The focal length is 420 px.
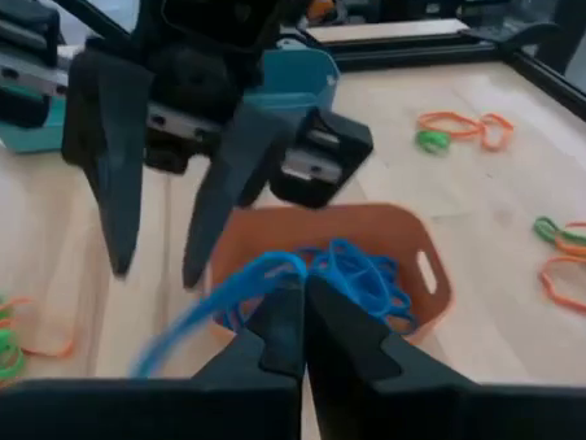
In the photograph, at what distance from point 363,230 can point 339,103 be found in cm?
27.2

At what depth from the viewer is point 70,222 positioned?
0.37 m

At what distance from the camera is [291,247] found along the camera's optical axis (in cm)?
32.4

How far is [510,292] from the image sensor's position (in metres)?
0.33

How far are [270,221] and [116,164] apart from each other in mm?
171

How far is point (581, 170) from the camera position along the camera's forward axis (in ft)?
1.48

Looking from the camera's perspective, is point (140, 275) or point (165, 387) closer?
point (165, 387)

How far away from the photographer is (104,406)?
3.4cm

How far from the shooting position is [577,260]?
1.161 feet

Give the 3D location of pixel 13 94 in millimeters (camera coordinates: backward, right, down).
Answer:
(-175, -123, -55)

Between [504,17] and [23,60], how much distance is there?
8.289ft

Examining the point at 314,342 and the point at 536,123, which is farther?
the point at 536,123

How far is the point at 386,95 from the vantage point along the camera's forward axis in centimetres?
56.4

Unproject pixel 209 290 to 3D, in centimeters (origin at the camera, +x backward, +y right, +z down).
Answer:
(-26.8, -5.4, 4.5)

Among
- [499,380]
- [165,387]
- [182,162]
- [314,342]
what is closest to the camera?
[165,387]

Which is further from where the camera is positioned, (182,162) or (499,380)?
(499,380)

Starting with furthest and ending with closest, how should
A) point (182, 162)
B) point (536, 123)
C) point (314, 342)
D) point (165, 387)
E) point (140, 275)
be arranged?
point (536, 123) → point (140, 275) → point (182, 162) → point (314, 342) → point (165, 387)

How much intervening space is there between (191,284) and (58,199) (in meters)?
0.32

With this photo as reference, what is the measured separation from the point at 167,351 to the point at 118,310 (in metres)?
0.06

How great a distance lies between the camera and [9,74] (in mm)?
162

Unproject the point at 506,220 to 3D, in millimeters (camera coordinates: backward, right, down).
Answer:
(-391, 192, 0)

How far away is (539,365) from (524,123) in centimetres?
33.0

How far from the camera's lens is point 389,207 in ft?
1.01
